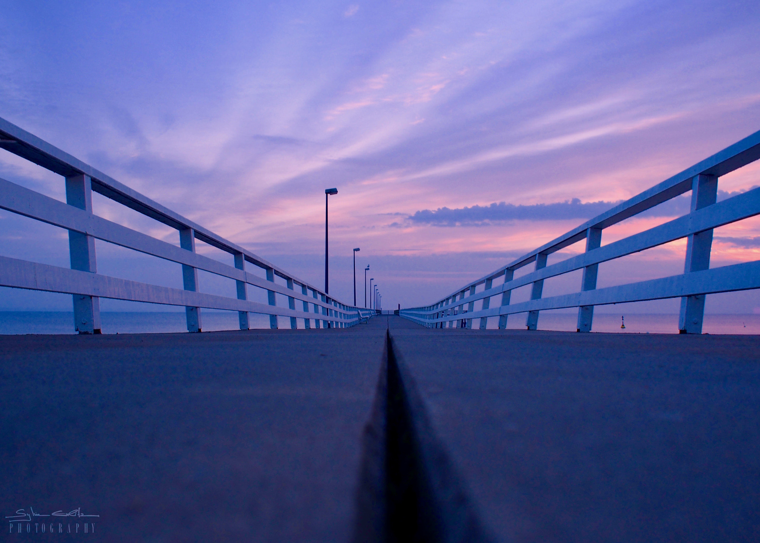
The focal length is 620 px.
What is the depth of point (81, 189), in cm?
441.6
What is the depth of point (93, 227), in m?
4.40
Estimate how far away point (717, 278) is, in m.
4.21
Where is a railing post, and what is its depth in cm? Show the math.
Pixel: (83, 255)
Endpoints: (78, 175), (87, 333)
Size in the image = √((87 − 78)² + (333 − 175)²) = 158 px
True size ≈ 113.7 cm
Distance from the camera = focal length × true size ÷ size in the image = 620 × 113.7 ÷ 158 = 446.2 cm
